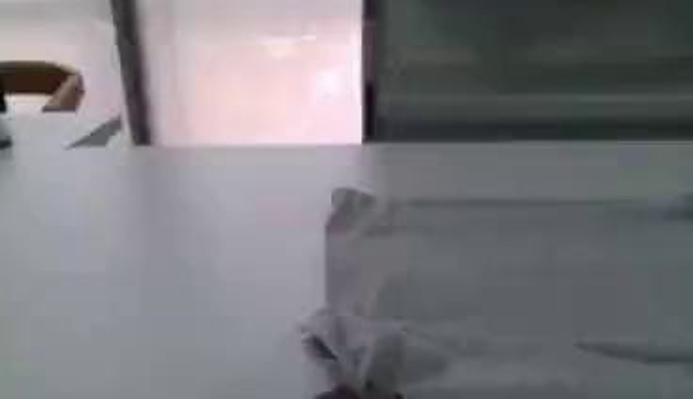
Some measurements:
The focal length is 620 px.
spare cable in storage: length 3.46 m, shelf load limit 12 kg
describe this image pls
A blurry view across a pale surface with thin, crumpled grey material on the right, and a bright panel and a dark panel behind it.
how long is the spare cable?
The spare cable is 3.46 m long.
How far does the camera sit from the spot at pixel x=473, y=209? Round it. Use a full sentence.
The estimated depth of the spot at pixel x=473, y=209 from the camera is 51 cm.
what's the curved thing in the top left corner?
brown chair-like object
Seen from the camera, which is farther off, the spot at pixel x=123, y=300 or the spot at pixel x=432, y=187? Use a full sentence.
Of the pair the spot at pixel x=123, y=300 and the spot at pixel x=432, y=187, the one farther out is the spot at pixel x=432, y=187.
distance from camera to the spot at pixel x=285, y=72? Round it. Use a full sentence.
The distance between the lens and the spot at pixel x=285, y=72 is 180 cm.
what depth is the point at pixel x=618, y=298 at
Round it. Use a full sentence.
The distance between the lens and the point at pixel x=618, y=298 is 36 cm.
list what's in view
white tabletop, grey crumpled sheet, brown curved chair-like object, dark panel
